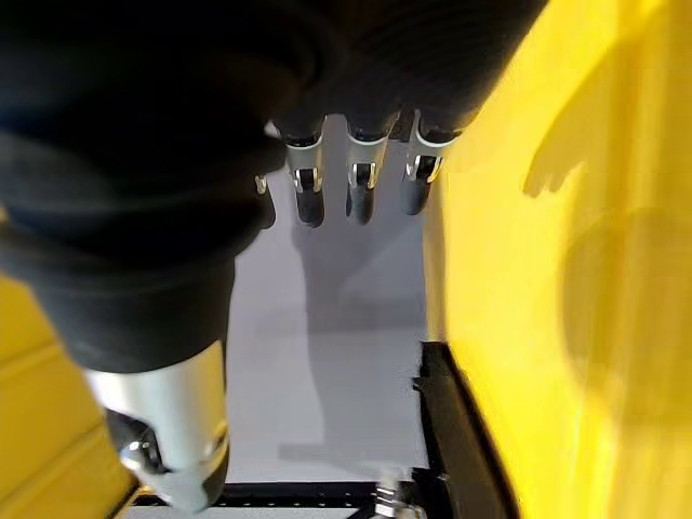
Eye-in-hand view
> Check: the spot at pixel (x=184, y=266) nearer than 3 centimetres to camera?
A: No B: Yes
A
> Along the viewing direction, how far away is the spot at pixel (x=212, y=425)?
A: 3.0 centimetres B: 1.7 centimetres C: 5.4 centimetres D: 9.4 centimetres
D
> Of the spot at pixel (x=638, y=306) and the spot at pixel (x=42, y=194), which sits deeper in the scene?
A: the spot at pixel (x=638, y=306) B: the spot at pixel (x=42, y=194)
A
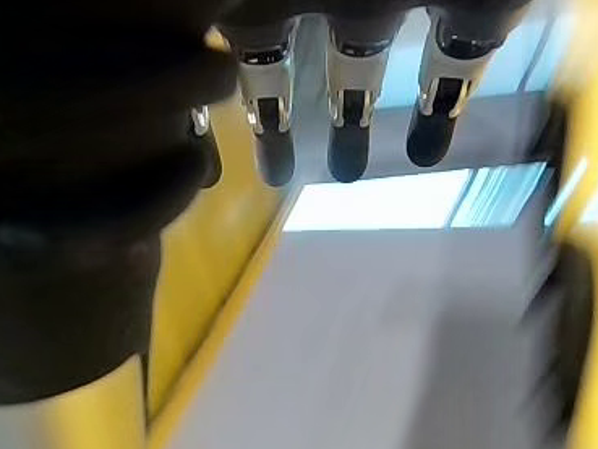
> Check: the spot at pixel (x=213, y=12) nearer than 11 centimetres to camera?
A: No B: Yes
B
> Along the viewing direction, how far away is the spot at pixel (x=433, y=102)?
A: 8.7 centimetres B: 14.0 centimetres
B
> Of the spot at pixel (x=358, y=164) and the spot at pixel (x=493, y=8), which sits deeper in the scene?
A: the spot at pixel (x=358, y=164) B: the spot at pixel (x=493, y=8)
A
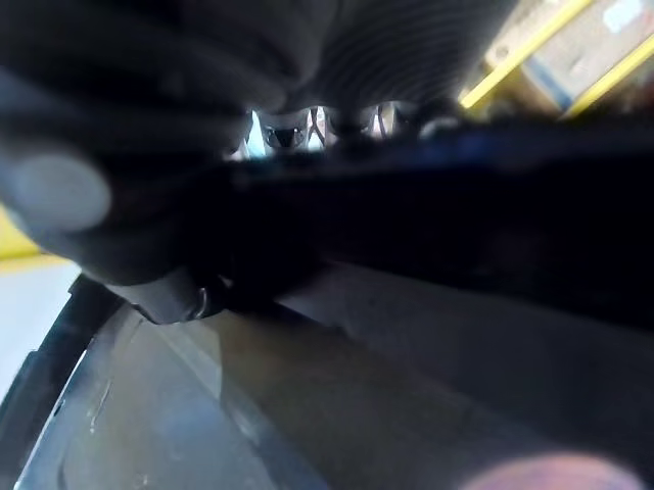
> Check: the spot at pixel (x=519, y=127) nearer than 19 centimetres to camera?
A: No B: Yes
B
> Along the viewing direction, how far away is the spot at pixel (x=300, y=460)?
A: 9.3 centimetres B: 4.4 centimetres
A
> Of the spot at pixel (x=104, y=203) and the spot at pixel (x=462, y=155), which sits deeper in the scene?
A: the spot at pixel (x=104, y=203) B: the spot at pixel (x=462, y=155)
B
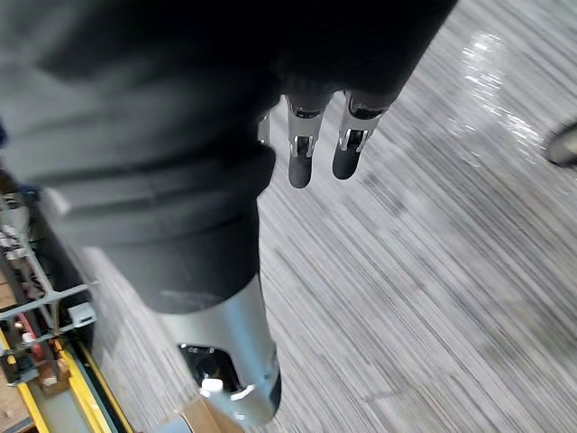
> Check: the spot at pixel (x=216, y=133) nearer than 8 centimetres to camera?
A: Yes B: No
A
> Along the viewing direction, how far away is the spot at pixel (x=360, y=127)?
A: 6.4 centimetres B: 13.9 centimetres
B
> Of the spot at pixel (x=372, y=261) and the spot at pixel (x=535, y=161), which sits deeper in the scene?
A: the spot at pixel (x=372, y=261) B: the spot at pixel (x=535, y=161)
A
